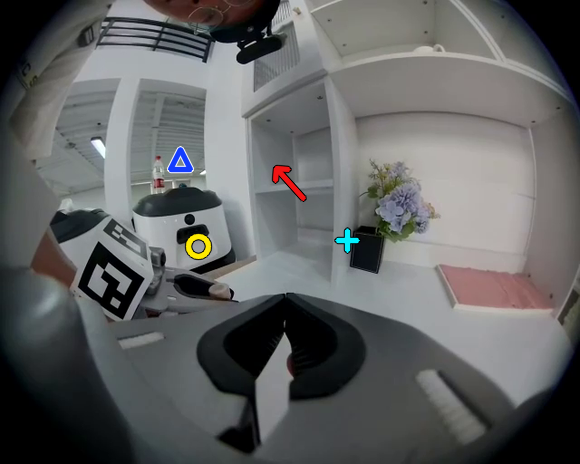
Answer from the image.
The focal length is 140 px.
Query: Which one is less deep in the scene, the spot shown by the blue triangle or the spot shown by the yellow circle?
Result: The spot shown by the yellow circle.
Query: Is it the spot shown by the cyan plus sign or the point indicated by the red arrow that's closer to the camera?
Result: The spot shown by the cyan plus sign.
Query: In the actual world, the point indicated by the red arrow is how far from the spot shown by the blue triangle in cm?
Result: 433.1cm.
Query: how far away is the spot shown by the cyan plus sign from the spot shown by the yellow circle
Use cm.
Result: 67.0cm.
